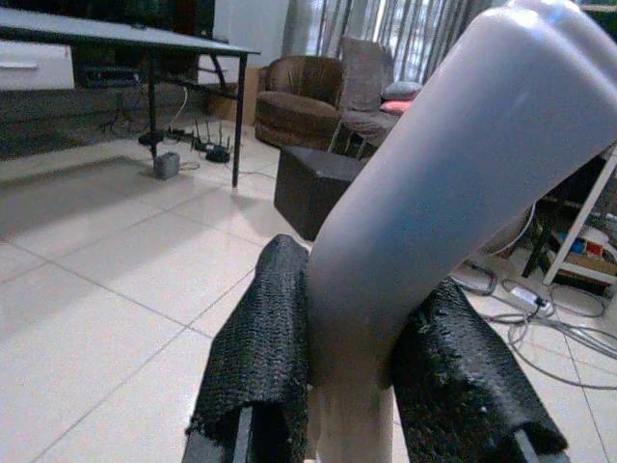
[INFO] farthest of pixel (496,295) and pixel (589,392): Pixel (496,295).
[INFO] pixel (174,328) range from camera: 38.7 in.
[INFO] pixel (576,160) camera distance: 2.5 in.
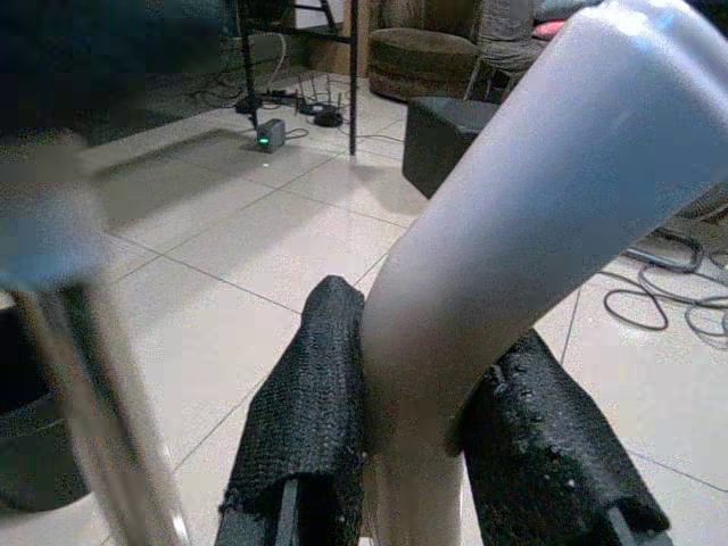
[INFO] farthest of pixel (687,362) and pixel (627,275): Pixel (627,275).
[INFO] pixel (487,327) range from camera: 2.4 in.
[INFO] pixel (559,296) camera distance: 2.4 in.
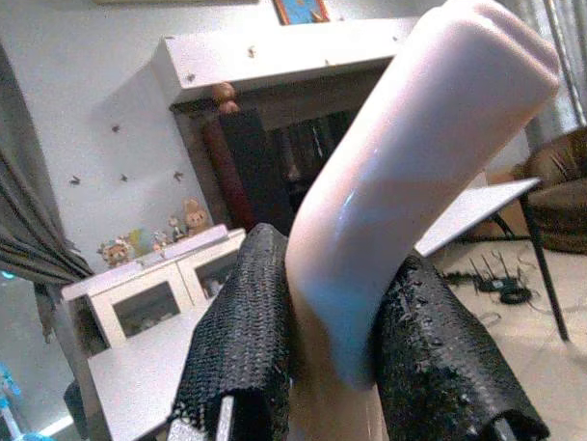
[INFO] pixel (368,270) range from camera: 2.7 in.
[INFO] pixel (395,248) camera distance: 2.7 in.
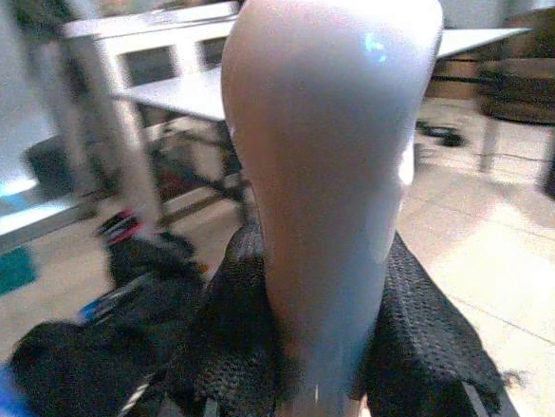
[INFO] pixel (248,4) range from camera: 2.8 in.
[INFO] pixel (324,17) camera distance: 2.5 in.
